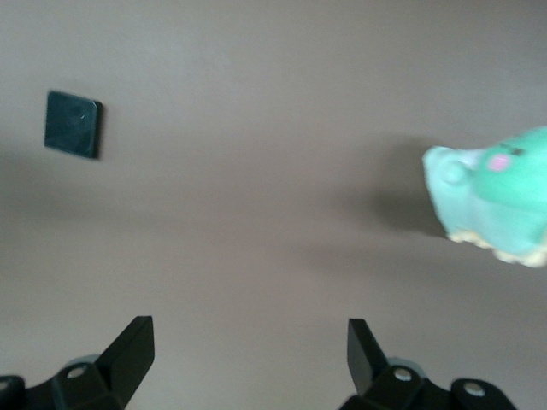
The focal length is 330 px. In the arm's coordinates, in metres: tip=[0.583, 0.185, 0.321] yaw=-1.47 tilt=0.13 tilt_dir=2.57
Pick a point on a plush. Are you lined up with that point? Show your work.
Plush: at (487, 192)
Spot straight below the gripper: (283, 199)
Offset right in the image ≈ 0.208 m
Offset up in the image ≈ 0.035 m
Image right, in the arm's axes = (cos(yaw), sin(yaw)) = (cos(-1.47), sin(-1.47)) = (0.101, -0.995)
Image up, in the arm's axes = (-sin(yaw), cos(yaw)) = (0.995, 0.101)
Move = offset right * image right + offset up * image up = 0.208 * (0.101, -0.995) + 0.035 * (0.995, 0.101) = (0.056, -0.203) m
Goal = tip + move = (0.583, 0.185) + (0.056, -0.203) = (0.639, -0.018) m
Length of the move = sqrt(0.056^2 + (-0.203)^2) = 0.211 m
Lined up (within 0.02 m)? 0.211 >= 0.02, so no
